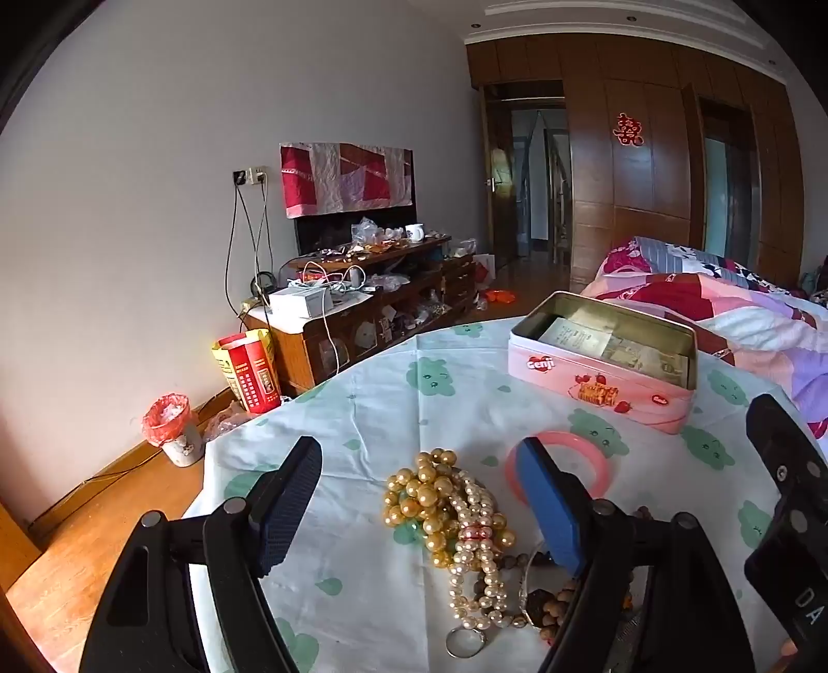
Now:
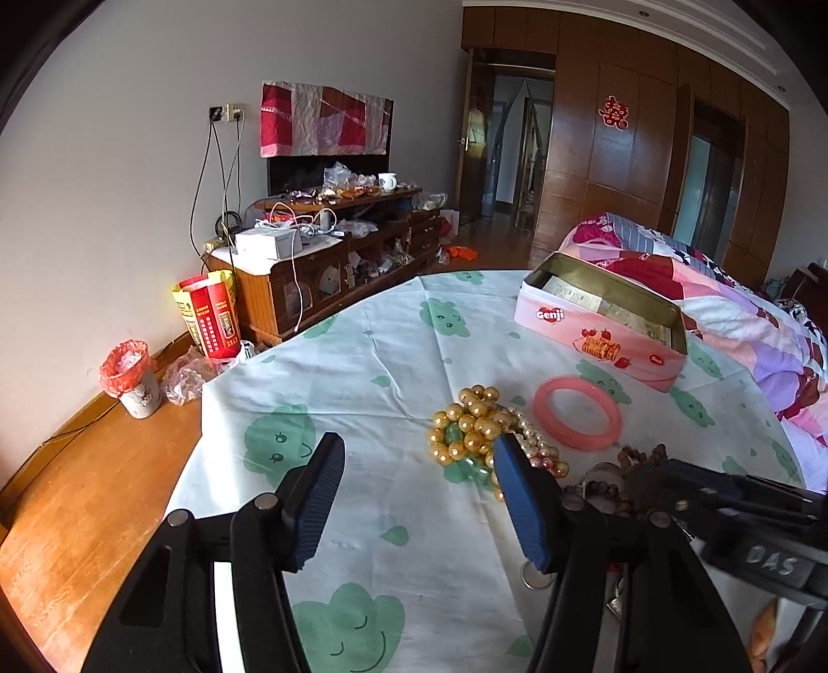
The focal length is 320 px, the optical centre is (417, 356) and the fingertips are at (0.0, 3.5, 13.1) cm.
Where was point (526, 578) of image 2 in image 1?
[449, 644]
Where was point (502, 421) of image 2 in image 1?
[441, 489]
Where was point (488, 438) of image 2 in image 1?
[423, 505]
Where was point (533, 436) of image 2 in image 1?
[478, 503]
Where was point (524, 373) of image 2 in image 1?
[504, 430]
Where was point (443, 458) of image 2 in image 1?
[388, 521]
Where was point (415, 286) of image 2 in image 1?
[409, 345]
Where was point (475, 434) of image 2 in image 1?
[411, 500]
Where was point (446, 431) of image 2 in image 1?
[399, 495]
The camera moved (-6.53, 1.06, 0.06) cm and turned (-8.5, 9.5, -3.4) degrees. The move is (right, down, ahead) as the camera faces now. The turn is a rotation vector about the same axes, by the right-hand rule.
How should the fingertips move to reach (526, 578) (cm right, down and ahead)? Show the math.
Match in image 1: (449, 644)
Lens distortion: too large to triangulate
Estimated depth ≈ 12.3 cm
Right of the camera ≈ 5.4 cm
Down from the camera ≈ 10.9 cm
From the fingertips = (right, down, depth) - fingertips = (5.4, 10.9, 12.3) - (0.0, 3.5, 13.1) = (5.4, 7.4, -0.8) cm
Between the fingers? no
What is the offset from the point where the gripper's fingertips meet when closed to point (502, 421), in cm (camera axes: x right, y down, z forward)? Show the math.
Match in image 1: (441, 489)
Lens distortion: small
Corrected for the turn = (441, 489) rotated by (8.5, -9.5, 3.4) degrees = (382, 436)
Disparity in x = 382 - 502 = -120 px
Pixels from centre = 382 - 417 = -35 px
Depth = (focal length × move right - pixels from centre × move ahead) / disparity = (320 × (-6.53) - (-35) × 0.06) / (-120) = (-2089.6 - (-2.1)) / (-120) = -2087.5 / (-120) = 17.4 cm
Right of the camera ≈ 4.8 cm
Down from the camera ≈ 3.7 cm
From the fingertips = (right, down, depth) - fingertips = (4.8, 3.7, 17.4) - (0.0, 3.5, 13.1) = (4.8, 0.2, 4.3) cm
Between the fingers? no
